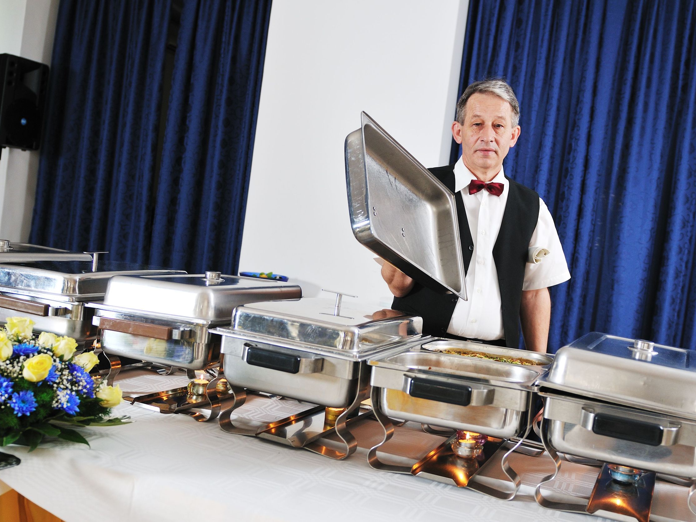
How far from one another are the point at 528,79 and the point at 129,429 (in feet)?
8.62

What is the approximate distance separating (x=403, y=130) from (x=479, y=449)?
2.09 m

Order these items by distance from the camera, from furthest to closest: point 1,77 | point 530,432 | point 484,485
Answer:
point 1,77, point 530,432, point 484,485

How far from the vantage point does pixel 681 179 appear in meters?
2.79

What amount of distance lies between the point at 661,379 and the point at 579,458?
1.36ft

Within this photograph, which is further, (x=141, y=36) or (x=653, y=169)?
(x=141, y=36)

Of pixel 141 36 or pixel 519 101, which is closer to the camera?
pixel 519 101

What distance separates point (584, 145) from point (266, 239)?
171 cm

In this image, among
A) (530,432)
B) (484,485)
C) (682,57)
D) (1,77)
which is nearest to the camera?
(484,485)

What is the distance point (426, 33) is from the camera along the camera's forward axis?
302 cm

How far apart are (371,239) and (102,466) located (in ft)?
2.05

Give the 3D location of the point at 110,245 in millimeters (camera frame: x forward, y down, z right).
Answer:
(4256, -107, -1646)

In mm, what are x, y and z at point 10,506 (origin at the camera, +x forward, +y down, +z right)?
(1093, 436, -600)

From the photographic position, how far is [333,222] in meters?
3.22

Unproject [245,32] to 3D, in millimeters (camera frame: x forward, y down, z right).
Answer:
(3884, -1456, -654)

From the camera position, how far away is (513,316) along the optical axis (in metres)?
1.80

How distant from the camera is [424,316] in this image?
1.79 m

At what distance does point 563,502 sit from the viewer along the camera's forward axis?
1.08 m

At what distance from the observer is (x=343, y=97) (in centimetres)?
317

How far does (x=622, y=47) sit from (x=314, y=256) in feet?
6.10

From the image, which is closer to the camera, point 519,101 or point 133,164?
point 519,101

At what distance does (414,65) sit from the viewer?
3038mm

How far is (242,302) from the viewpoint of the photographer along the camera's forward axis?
4.80 feet
